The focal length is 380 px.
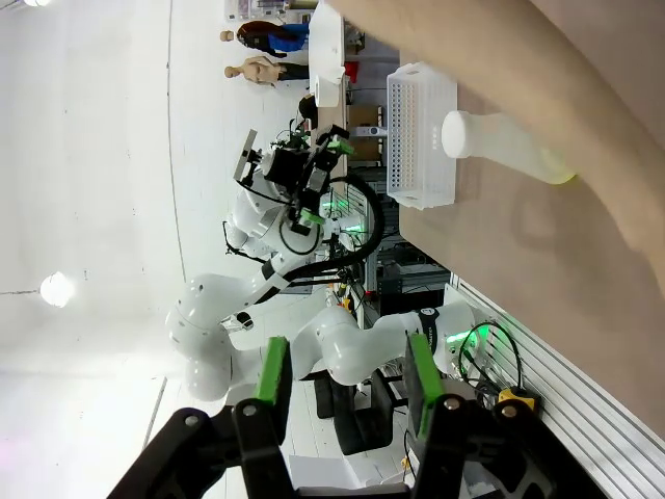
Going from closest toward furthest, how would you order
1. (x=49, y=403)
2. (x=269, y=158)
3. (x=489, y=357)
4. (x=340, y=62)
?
(x=269, y=158) < (x=489, y=357) < (x=340, y=62) < (x=49, y=403)

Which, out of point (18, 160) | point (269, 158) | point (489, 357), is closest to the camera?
point (269, 158)

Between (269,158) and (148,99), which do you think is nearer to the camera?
(269,158)

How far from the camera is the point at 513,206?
0.529 metres

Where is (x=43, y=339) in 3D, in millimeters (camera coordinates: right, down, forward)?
(-3513, 1018, 3483)

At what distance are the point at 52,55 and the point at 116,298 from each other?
130.29 inches

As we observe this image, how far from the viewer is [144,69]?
145.79 inches

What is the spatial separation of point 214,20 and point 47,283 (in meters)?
3.955

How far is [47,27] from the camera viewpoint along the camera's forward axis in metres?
3.086

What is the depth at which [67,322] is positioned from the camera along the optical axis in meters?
3.922

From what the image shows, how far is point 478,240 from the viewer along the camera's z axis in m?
0.643

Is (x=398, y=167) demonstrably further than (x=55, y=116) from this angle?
No

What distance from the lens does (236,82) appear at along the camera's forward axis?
161.34 inches

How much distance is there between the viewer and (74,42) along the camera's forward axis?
3.296 meters

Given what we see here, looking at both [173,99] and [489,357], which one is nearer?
[489,357]

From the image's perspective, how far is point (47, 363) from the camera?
10.126 ft

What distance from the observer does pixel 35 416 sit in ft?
7.653

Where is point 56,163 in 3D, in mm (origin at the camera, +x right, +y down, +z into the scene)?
(-3424, -1124, 3642)

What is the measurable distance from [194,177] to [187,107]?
855 mm

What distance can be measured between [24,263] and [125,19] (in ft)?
11.074

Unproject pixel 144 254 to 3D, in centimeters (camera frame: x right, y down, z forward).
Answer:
(-236.5, -1.0, 429.1)

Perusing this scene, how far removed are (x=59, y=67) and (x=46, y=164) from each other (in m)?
1.246

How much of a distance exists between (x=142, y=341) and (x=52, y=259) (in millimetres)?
1730
